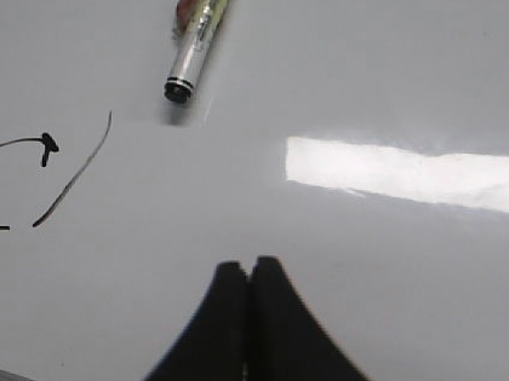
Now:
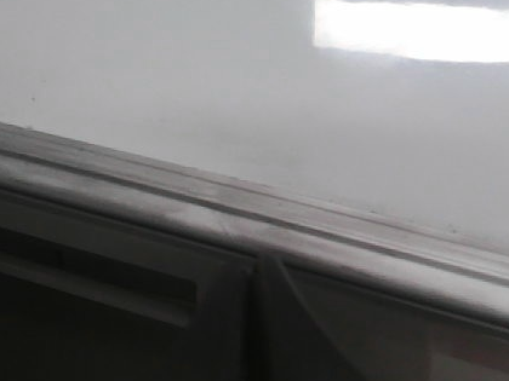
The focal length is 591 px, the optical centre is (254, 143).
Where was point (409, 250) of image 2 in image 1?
out of view
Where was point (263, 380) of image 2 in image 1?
on the gripper
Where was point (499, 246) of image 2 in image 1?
out of view
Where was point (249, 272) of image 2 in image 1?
on the gripper
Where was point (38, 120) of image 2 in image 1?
[64, 380]
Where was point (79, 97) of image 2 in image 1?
[94, 362]
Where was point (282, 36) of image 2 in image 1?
hidden
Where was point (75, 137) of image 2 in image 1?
out of view
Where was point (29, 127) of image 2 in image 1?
out of view
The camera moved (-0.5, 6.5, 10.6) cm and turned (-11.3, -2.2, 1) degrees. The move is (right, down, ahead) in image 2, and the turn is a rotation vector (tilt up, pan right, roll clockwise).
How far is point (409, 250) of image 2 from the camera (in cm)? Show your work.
Match in image 1: out of view, so can't triangulate
Estimated depth: about 16.9 cm
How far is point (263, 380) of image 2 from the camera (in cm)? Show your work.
Match in image 1: it moves with the camera, so can't triangulate
Estimated depth: about 8.5 cm
